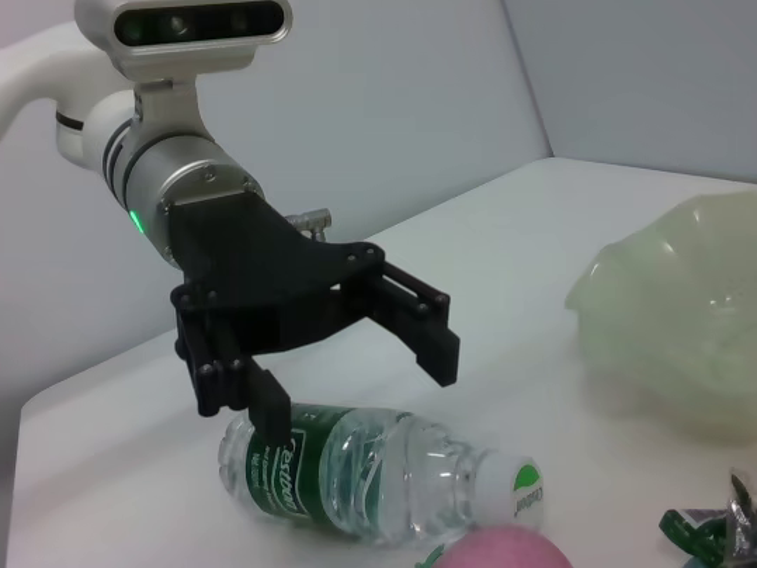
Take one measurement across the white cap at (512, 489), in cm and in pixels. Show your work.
Real span ≈ 3.0 cm
Edges: (475, 488), (543, 490)
Span in pixels = √((543 - 475)² + (490 - 488)²) = 68 px
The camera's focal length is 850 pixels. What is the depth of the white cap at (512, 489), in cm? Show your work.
Distance from the camera = focal length · real span / span in pixels = 850 · 3.0 / 68 = 37.5 cm
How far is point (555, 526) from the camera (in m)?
0.385
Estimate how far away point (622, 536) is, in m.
0.365
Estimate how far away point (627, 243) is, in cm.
50.7
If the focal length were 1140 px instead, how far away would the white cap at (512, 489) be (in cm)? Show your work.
Distance from the camera = focal length · real span / span in pixels = 1140 · 3.0 / 68 = 50.3 cm
